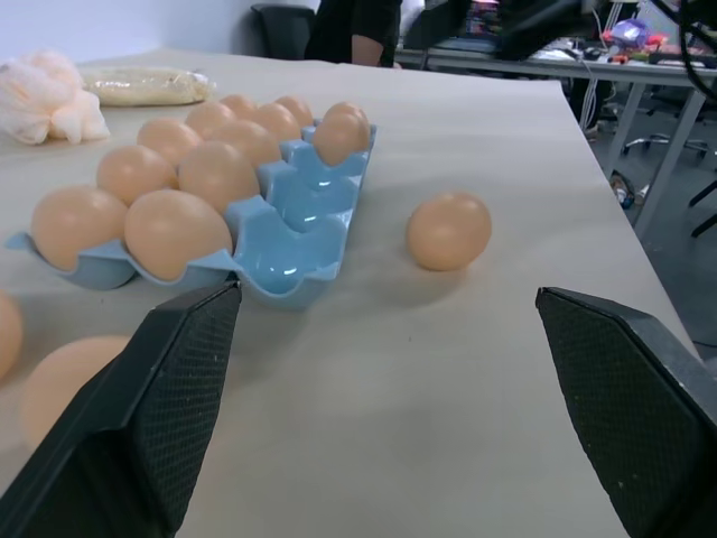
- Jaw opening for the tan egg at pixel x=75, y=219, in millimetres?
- The tan egg at pixel x=75, y=219: about 37 mm.
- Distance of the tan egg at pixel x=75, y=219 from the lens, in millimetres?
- Depth: 178 mm.
